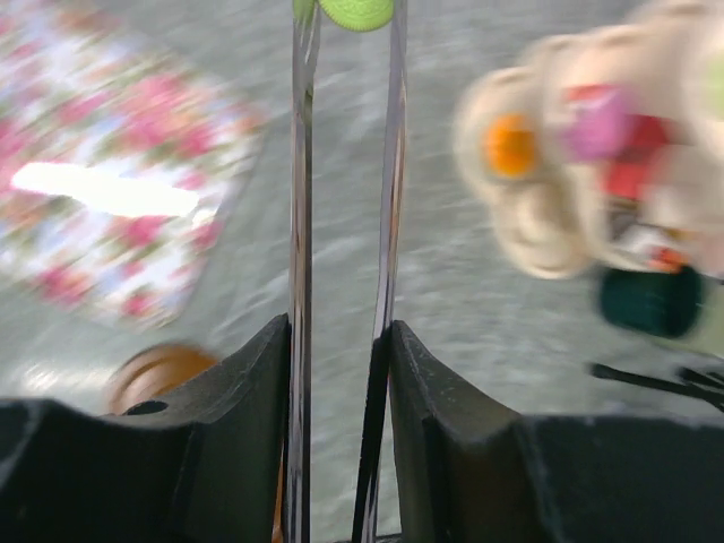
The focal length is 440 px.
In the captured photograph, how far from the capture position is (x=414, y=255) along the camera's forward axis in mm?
468

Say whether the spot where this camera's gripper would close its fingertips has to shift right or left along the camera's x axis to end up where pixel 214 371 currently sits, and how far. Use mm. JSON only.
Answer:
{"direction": "left", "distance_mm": 26}

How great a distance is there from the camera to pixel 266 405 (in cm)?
10.0

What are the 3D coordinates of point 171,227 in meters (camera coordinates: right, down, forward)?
(-0.163, -0.040, 0.381)

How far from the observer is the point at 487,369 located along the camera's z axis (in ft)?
1.664

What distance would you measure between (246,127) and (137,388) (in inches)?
9.73

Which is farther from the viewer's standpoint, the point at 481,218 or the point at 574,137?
the point at 481,218

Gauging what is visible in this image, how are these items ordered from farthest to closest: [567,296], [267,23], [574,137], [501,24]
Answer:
[567,296]
[501,24]
[267,23]
[574,137]

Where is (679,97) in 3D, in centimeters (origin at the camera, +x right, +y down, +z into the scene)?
(20.2, -11.2, 27.8)

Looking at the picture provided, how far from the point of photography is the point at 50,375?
1.172 feet

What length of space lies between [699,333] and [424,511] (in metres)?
0.595

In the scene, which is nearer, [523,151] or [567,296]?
[523,151]

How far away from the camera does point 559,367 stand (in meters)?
0.545

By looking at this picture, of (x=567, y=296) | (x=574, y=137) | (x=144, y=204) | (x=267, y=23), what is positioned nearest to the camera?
(x=574, y=137)

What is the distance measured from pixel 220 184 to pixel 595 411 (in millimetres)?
532

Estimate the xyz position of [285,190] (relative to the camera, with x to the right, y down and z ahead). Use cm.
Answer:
(-7.0, -7.9, 41.7)

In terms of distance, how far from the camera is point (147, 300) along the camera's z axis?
0.376 m

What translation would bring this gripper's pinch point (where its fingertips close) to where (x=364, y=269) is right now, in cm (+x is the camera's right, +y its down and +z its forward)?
(1.0, -2.2, 29.9)

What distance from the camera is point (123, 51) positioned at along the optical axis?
36.0 centimetres

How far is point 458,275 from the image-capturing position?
1.599 feet

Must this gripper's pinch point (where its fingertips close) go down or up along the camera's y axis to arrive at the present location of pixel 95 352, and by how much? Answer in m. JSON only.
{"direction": "down", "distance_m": 0.048}

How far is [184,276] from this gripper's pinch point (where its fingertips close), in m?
0.279

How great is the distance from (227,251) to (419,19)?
30.8cm

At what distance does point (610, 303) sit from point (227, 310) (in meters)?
0.448

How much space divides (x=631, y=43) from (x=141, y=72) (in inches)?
16.11

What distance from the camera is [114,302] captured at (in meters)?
0.367

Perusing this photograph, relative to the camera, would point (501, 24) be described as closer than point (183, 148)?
No
